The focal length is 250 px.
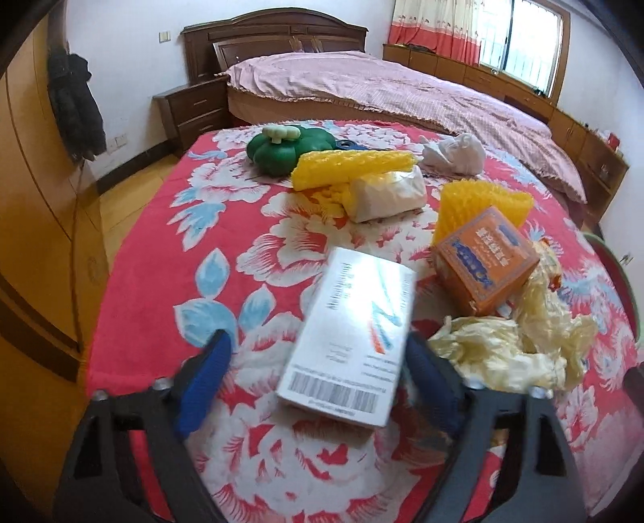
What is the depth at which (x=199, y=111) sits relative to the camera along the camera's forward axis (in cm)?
120.8

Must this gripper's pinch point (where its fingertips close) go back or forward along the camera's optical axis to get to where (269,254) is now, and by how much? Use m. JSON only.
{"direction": "forward", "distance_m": 0.036}

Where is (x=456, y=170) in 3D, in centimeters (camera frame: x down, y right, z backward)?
(-11.2, 16.0, -24.2)

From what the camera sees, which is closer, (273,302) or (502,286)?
(502,286)

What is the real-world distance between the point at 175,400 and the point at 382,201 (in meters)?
0.172

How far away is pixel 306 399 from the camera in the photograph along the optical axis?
92 millimetres

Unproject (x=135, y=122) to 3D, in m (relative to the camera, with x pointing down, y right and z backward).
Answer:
(-0.996, -1.276, -1.136)

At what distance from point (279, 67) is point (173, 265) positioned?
1.598 meters

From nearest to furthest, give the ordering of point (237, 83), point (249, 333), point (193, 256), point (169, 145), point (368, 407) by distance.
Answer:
point (368, 407) → point (249, 333) → point (193, 256) → point (237, 83) → point (169, 145)

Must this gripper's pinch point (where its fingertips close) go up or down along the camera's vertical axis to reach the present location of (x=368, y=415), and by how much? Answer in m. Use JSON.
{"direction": "down", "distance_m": 0.027}

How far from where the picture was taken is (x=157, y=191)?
0.224 m

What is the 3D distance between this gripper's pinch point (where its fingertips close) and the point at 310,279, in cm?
3.6

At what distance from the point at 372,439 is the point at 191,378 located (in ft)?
0.281

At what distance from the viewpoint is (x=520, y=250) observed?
3.82 inches

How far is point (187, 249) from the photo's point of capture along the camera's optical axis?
0.168 metres

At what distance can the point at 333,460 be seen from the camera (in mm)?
89

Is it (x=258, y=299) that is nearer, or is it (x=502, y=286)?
(x=502, y=286)

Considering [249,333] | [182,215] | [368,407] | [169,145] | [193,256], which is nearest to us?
[368,407]

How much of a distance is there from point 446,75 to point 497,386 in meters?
3.373

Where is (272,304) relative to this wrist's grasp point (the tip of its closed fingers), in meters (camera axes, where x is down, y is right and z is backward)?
(-0.012, -0.027, -0.012)

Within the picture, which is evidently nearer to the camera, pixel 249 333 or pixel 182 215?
pixel 249 333

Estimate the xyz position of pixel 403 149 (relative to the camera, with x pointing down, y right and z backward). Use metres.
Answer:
(-0.152, 0.109, -0.284)

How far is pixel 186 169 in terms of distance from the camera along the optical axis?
9.86 inches

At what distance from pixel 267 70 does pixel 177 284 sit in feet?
5.182

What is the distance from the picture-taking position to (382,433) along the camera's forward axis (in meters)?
0.097

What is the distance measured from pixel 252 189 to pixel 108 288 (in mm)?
155

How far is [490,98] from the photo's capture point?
129.2 centimetres
